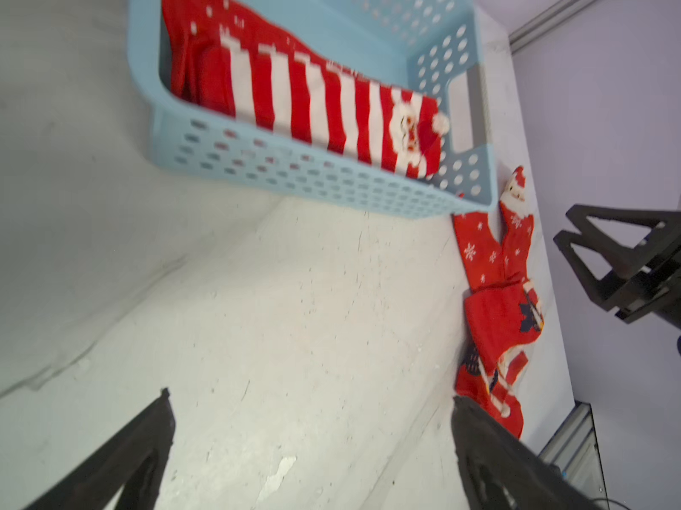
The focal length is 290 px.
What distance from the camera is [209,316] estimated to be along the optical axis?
0.19 metres

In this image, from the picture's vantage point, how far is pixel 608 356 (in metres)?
0.58

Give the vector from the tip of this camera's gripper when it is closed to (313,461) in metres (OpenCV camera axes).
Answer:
(-0.014, 0.099, 0.126)

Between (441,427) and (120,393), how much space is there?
0.30 meters

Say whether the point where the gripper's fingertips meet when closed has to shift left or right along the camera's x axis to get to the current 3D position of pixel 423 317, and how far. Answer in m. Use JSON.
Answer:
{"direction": "right", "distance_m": 0.098}

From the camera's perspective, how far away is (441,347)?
342 mm

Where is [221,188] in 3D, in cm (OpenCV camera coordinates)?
(-8.7, -4.5, 20.0)

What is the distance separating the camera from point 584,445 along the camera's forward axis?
1.887 ft

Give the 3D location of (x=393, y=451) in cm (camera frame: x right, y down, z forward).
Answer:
(4.8, 17.1, 27.4)

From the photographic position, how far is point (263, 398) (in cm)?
20.2

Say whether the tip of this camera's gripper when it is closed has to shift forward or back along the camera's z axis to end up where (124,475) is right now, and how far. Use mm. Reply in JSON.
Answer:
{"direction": "back", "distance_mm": 31}

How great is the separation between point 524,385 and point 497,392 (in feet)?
0.48

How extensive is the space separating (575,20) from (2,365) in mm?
896

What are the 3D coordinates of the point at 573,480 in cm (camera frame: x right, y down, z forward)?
(39.0, 35.7, 52.1)

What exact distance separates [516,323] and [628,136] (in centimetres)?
40.5

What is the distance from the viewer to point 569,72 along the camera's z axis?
59.2 cm

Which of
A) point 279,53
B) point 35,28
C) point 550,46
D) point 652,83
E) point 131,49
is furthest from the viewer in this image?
point 550,46

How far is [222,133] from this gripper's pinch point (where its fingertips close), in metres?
0.12

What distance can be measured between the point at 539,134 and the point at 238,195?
678 millimetres

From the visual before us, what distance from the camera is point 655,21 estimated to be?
0.51 metres

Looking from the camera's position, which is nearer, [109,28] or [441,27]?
[109,28]

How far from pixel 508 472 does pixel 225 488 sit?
0.18 m

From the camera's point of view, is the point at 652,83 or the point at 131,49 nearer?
the point at 131,49

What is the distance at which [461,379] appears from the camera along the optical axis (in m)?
0.35

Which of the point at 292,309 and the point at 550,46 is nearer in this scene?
the point at 292,309

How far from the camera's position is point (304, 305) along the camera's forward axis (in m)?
0.23

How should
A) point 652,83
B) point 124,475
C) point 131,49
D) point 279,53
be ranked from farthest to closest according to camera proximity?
point 652,83 → point 279,53 → point 131,49 → point 124,475
